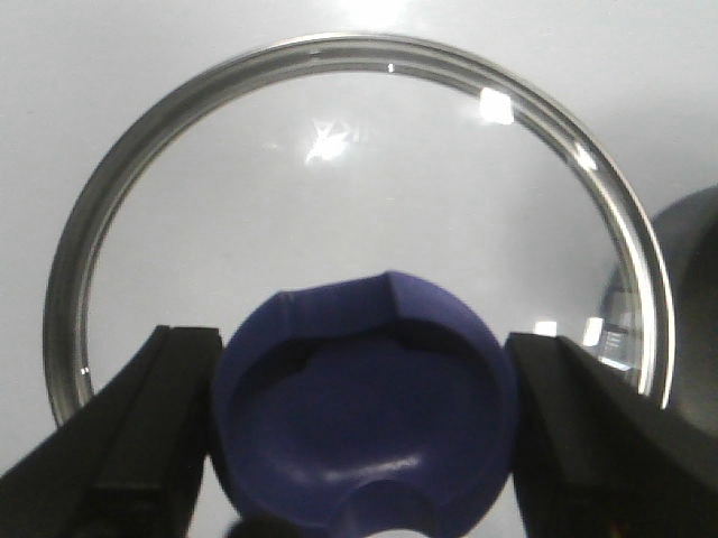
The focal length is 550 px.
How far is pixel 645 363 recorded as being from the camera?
170mm

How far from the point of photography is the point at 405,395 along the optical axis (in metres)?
0.10

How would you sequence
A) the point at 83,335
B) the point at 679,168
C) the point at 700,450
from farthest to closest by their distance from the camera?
the point at 679,168 → the point at 83,335 → the point at 700,450

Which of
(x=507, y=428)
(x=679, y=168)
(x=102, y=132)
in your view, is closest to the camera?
(x=507, y=428)

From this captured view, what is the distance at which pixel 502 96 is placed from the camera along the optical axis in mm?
164

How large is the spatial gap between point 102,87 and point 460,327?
0.30 metres

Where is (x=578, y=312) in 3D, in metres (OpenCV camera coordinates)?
(0.114, 0.034, 0.290)

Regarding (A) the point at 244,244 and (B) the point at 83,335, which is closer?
(B) the point at 83,335

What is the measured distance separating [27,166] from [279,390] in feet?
0.96

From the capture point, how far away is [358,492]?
94mm

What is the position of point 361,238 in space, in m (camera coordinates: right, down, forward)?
(0.001, -0.004, 0.301)

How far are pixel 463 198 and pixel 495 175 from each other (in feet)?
0.07

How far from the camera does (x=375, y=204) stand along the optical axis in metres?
0.30

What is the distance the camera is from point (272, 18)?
312mm

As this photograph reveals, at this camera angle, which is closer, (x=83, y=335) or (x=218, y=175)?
(x=83, y=335)

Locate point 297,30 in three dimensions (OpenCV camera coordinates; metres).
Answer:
(-0.034, -0.120, 0.310)

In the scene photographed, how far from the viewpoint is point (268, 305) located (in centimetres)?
9.7

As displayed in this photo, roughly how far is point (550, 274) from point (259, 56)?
0.20 metres

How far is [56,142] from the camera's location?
0.32 meters

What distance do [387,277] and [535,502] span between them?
0.04 metres

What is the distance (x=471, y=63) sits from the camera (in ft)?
0.53

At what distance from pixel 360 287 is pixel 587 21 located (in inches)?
10.42

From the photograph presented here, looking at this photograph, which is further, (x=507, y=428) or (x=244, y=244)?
(x=244, y=244)
